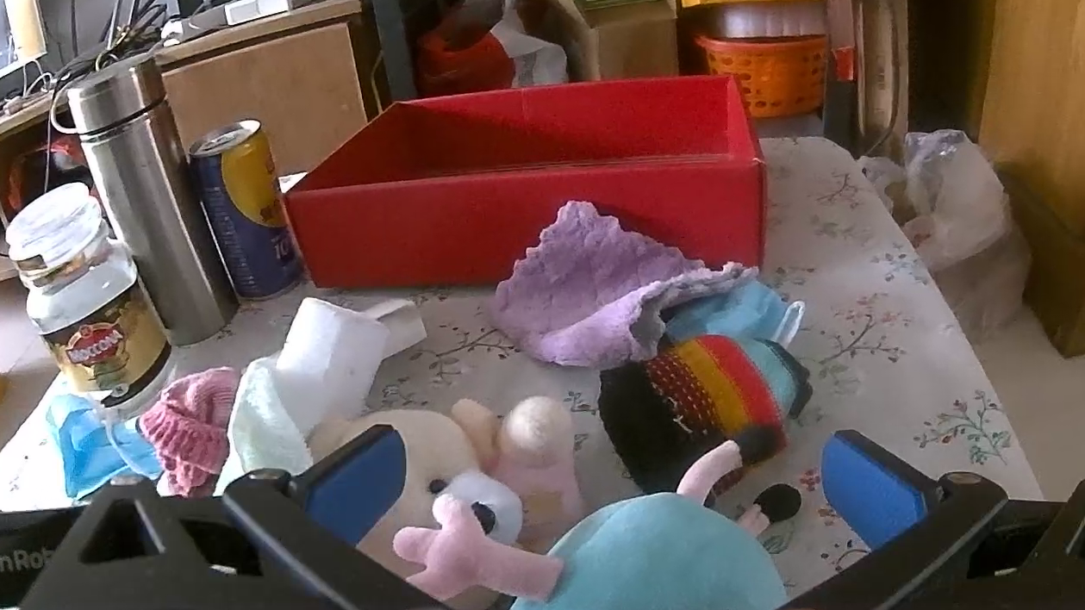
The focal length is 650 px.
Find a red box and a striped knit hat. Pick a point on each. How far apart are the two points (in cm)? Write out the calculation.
Red box: at (443, 189), depth ~ 34.1 cm
Striped knit hat: at (668, 407), depth ~ 24.4 cm
Offset in the image plane ~ 15.1 cm
Depth offset = 34.1 - 24.4 = 9.7 cm
Total distance = sqrt(offset in the image plane**2 + depth offset**2) = sqrt(15.1**2 + 9.7**2) = 17.9 cm
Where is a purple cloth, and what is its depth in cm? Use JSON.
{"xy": [572, 298], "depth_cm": 34.5}
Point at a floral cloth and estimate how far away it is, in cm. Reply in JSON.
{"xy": [888, 357], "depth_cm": 30.1}
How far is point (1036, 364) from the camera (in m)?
0.636
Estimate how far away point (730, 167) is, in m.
0.319
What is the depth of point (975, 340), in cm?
67.0
